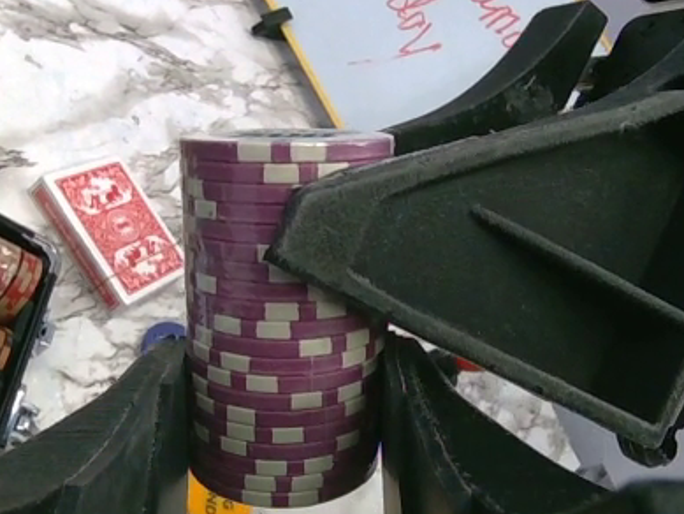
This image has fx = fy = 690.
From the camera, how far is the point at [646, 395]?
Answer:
128 mm.
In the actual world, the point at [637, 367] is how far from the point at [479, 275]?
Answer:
38 mm.
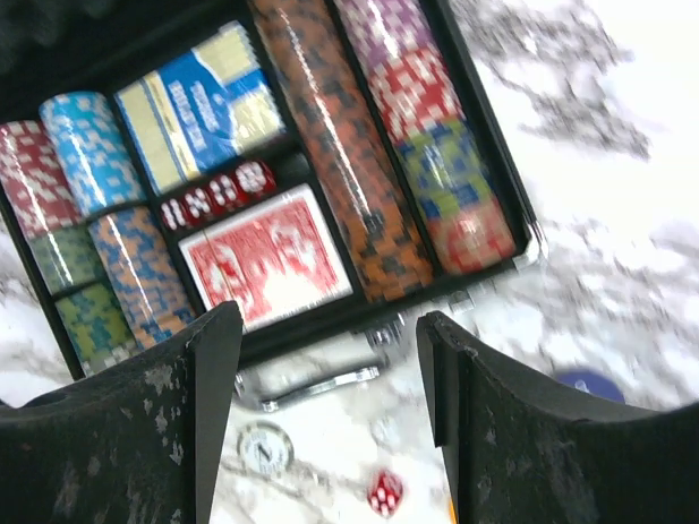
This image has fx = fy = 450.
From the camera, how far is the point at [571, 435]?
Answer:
50 mm.
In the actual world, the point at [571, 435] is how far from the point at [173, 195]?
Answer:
260 mm.
